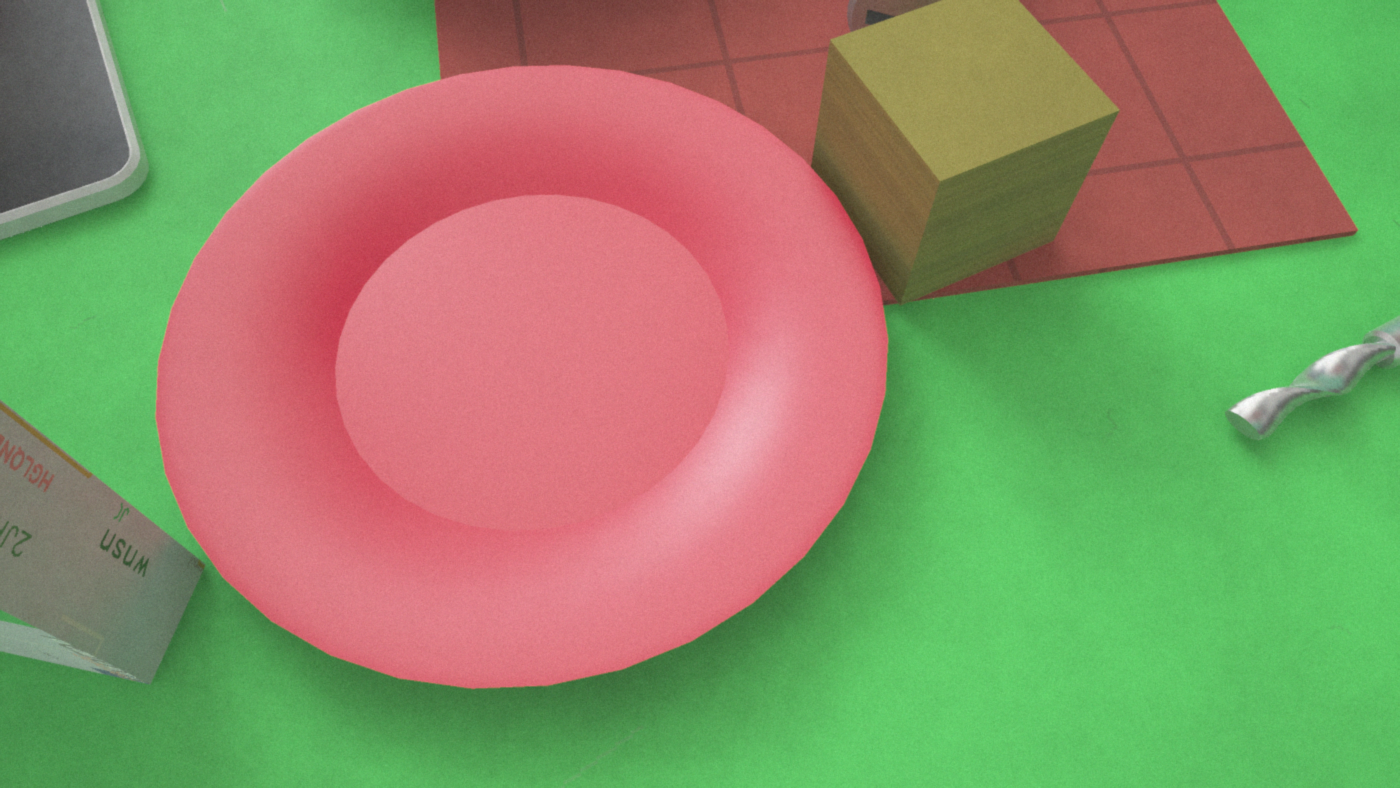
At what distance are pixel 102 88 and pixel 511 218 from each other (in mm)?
127

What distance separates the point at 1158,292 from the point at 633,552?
6.07 inches

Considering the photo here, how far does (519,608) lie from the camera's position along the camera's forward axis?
0.208m

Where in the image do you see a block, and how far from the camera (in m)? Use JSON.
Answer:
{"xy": [955, 139], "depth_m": 0.223}

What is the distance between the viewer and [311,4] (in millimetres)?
315

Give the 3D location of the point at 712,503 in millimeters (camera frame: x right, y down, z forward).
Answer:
(3, 24, 221)

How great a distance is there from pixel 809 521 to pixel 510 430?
0.240ft

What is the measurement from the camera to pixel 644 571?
0.698 feet

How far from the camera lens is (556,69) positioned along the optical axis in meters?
0.278

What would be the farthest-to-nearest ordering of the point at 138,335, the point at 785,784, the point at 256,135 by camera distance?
the point at 256,135 > the point at 138,335 > the point at 785,784

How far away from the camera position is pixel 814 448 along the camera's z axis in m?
0.225

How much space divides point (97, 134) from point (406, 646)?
17.8 centimetres

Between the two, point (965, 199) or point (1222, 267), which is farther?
point (1222, 267)

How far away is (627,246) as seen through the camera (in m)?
0.262

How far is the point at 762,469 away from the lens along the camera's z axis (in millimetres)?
224

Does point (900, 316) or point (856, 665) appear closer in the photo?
point (856, 665)

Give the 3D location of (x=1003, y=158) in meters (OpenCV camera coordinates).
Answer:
(0.066, -0.051, 0.222)

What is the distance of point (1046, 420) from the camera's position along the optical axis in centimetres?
24.6
